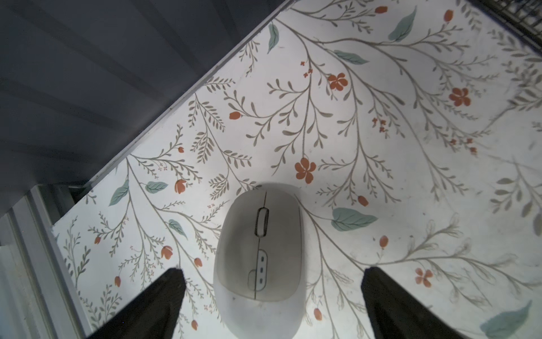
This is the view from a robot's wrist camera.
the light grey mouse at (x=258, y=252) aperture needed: 58 millimetres
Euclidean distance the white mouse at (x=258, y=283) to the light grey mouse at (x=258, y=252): 17 millimetres
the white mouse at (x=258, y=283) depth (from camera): 122 millimetres
